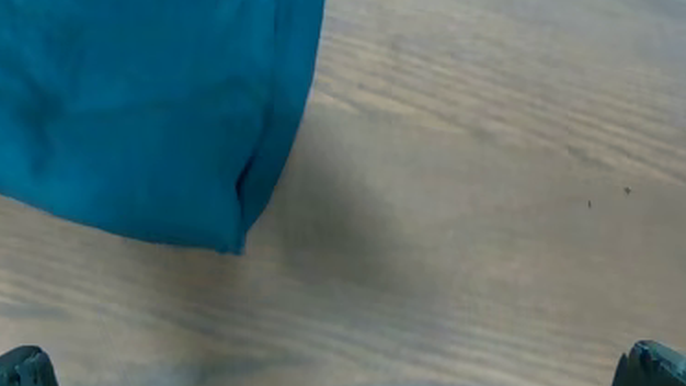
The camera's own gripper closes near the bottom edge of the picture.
Query: would 19 centimeters of forward travel leave the gripper short of the garment at [65, 50]
A: No
B: Yes
Result: B
Query: For the next grasp on the garment at [65, 50], shift left or shift right?
A: right
B: left
Result: B
